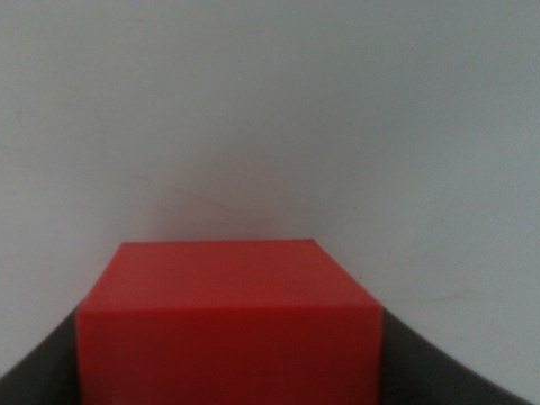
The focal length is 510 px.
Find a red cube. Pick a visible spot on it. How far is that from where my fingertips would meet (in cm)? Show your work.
Where the fingertips would meet: at (228, 335), depth ≈ 11.9 cm
Red cube: at (223, 322), depth ≈ 9.3 cm
Forward = object depth − fingertip depth = 9.3 − 11.9 = -2.6 cm
Right of the fingertips ≈ -0.2 cm
Down from the fingertips ≈ -0.9 cm
Distance = √(forward² + right² + down²) = √((-2.6)² + (-0.2)² + (-0.9)²) = 2.8 cm
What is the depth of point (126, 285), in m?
0.107
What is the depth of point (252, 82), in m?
0.140
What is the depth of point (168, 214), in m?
0.143
